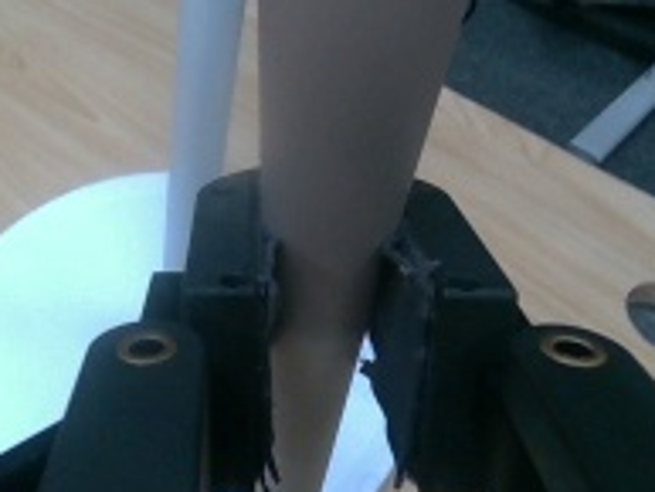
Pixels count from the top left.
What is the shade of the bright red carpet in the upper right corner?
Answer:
The carpet is dark, not red.
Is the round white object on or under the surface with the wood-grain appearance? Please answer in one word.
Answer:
On
Give me the range from the camera to the surface at column 269, row 222. Measure in inches. Just the number.
Answer:
3
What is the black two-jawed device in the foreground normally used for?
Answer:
It is normally used for grasping and holding objects.
